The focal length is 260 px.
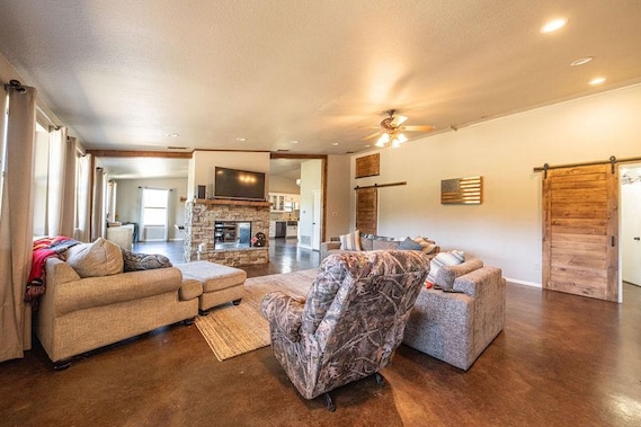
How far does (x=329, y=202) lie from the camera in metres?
7.62

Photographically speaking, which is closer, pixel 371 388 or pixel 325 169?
pixel 371 388

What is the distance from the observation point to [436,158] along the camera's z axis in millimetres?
5862

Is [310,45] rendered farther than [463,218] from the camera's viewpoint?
No

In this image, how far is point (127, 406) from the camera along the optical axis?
1698 mm

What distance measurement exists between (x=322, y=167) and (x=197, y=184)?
10.8ft

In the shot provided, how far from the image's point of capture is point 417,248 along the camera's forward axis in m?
4.24

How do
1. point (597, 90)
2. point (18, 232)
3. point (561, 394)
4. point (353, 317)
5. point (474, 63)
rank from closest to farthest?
1. point (353, 317)
2. point (561, 394)
3. point (18, 232)
4. point (474, 63)
5. point (597, 90)

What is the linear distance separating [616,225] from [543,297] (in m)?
1.42

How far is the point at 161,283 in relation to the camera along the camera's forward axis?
250 cm

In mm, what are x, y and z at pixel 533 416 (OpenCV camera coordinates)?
(1294, 1226, 1624)

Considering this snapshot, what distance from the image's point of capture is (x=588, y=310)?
340cm

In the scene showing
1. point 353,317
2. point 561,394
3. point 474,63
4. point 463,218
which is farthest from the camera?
point 463,218

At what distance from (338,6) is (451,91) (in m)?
2.19

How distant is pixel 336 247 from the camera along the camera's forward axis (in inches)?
220

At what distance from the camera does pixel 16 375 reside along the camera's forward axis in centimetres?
200

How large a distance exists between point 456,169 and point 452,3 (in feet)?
13.6

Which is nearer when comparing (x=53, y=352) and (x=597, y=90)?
(x=53, y=352)

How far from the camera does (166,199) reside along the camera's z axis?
1062 cm

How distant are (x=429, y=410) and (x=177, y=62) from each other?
358cm

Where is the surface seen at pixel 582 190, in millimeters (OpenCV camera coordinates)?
(4033, -354, 3984)

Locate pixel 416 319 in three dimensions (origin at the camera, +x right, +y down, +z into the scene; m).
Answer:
(0.84, 0.93, 2.34)

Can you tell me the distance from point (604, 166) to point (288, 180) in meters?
10.4
